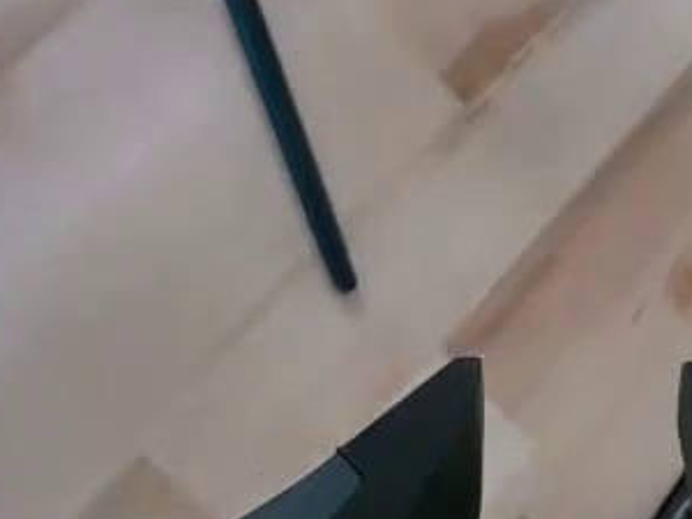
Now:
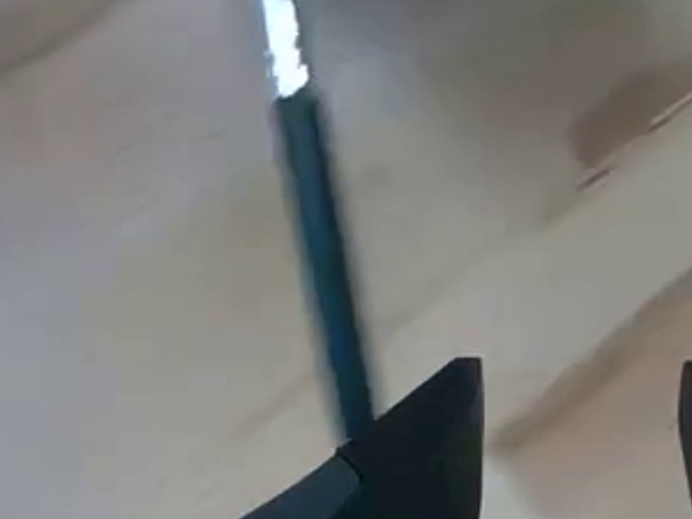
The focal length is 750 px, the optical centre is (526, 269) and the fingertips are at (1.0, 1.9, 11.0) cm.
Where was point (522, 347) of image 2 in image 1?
[464, 253]
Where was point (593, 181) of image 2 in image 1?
[478, 112]
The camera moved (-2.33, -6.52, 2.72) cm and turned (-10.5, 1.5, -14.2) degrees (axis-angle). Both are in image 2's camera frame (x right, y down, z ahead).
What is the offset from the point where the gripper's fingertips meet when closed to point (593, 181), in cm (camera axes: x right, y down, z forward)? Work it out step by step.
In image 1: (478, 112)
Lens distortion: small
Without the rotation = (478, 112) rotated by (10.5, -1.5, 14.2) degrees = (515, -48)
Disparity in y = -48 − 181 = -229 px
Pixels from centre = -48 − 269 = -317 px
Depth = (focal length × move down − pixels from centre × move ahead) / disparity = (750 × (-6.52) − (-317) × 2.72) / (-229) = (-4890 − (-862.24)) / (-229) = -4027.76 / (-229) = 17.6 cm
Right of the camera = (x − centre x) × depth / focal length = (593 − 526) × 17.6 / 750 = 1.6 cm
Down from the camera = (y − centre y) × depth / focal length = (181 − 269) × 17.6 / 750 = -2.1 cm
From the fingertips = (right, down, depth) − fingertips = (1.6, -2.1, 17.6) − (1.0, 1.9, 11.0) = (0.6, -4.0, 6.6) cm
Between the fingers? no
